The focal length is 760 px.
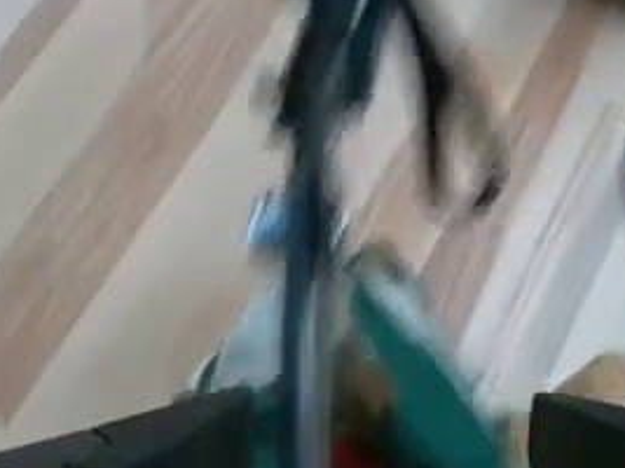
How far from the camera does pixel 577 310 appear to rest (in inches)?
16.13

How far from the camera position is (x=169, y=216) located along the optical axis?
14.73 inches

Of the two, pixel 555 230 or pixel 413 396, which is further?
pixel 555 230

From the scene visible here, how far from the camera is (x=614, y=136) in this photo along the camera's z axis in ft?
1.468

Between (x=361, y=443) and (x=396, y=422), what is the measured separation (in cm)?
3.4

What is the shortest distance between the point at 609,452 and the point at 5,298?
0.309 m

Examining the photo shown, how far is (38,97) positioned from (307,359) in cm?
31.4

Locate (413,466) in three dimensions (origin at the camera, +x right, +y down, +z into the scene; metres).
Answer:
(0.036, 0.084, 0.266)

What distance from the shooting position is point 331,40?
0.092 metres

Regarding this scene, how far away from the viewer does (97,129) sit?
1.242 feet

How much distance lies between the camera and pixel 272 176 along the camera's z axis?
1.287 feet

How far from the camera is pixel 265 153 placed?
15.57 inches

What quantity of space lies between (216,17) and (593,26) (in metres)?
0.227

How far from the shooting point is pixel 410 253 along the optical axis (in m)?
0.396

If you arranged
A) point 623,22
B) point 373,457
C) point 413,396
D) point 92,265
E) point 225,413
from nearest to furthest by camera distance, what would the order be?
point 225,413, point 413,396, point 373,457, point 92,265, point 623,22

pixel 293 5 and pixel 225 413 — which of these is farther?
pixel 293 5

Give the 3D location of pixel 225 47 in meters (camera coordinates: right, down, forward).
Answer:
(-0.045, -0.097, 0.407)

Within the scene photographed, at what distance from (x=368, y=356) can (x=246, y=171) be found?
171 millimetres

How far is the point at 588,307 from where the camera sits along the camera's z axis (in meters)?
0.412

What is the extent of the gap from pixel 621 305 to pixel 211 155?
0.779ft

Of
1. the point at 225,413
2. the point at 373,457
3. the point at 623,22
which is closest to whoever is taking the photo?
the point at 225,413

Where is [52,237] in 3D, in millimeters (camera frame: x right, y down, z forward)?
(-122, 2, 359)

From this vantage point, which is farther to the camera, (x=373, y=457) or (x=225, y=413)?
(x=373, y=457)
